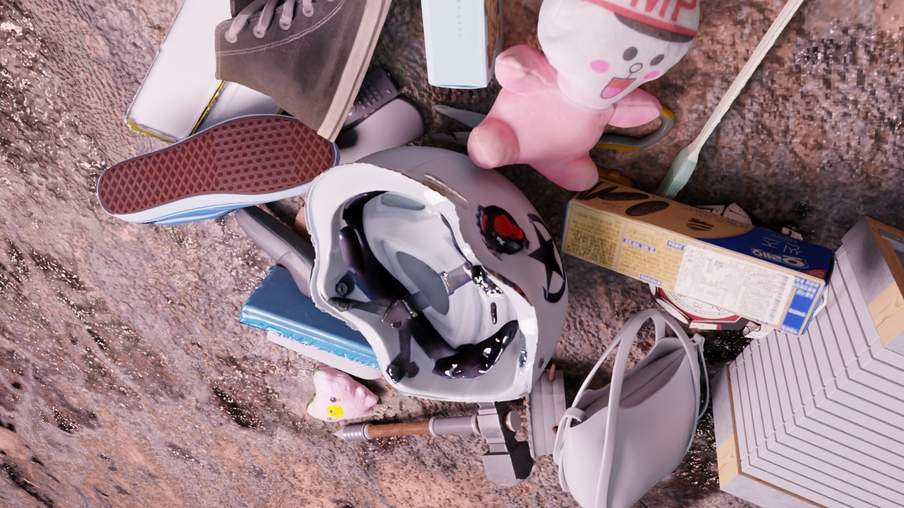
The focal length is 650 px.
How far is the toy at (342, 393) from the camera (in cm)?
87.1
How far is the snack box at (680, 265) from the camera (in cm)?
54.4
